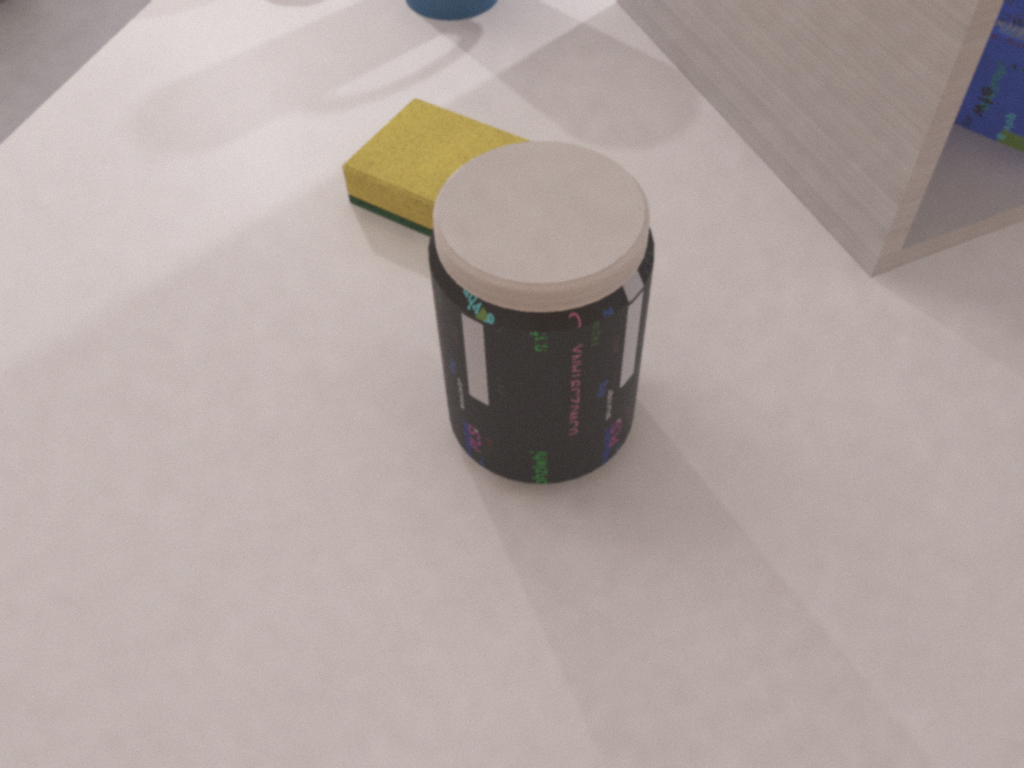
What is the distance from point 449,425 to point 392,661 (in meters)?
0.119

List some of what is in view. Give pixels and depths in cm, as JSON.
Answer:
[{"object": "jar", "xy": [541, 307], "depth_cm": 34.9}]

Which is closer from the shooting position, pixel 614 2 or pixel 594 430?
pixel 594 430

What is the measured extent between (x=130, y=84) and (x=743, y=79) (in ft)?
1.293

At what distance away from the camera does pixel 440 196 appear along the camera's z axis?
37.1 cm

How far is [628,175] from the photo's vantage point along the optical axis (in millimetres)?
375

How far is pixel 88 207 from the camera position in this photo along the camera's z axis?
1.862ft

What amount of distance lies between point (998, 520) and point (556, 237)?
241 mm

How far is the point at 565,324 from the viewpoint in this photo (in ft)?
1.163

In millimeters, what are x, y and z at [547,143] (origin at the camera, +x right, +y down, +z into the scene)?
(14, -96, 388)

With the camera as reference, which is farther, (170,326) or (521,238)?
(170,326)

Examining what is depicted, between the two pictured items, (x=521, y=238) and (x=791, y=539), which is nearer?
(x=521, y=238)

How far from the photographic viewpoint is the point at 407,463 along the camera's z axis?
0.455 m

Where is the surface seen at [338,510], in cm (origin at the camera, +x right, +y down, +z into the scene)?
(-7.9, 5.7, 44.0)

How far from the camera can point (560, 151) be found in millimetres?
385

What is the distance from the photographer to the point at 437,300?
1.252 ft

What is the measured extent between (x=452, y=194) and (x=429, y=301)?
14.9cm

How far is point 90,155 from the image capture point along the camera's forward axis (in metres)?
0.596
